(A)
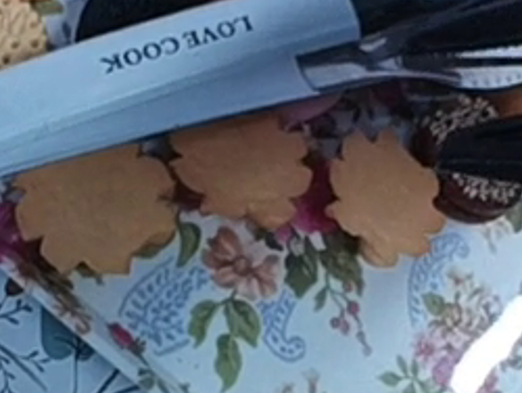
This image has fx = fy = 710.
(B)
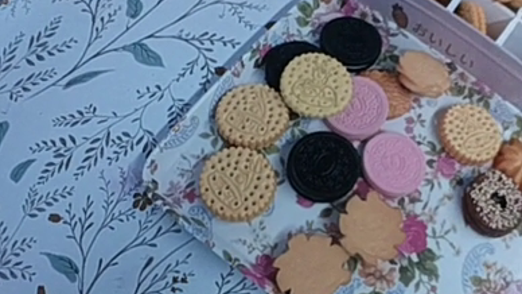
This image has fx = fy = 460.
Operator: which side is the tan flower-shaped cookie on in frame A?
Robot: right
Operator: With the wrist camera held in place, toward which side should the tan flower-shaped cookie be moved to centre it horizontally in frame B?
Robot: left
